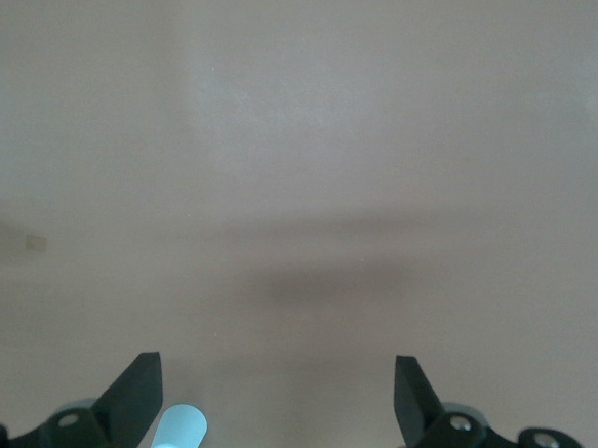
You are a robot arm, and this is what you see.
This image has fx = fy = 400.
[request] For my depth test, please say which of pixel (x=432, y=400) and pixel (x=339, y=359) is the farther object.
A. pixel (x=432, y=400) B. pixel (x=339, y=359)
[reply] B
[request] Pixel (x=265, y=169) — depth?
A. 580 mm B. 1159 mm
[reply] A
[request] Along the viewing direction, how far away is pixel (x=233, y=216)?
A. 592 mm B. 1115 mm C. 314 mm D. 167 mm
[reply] A
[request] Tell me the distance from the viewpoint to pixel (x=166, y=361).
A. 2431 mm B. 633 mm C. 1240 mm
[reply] B
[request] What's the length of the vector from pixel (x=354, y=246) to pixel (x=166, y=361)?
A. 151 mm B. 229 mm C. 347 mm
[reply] C
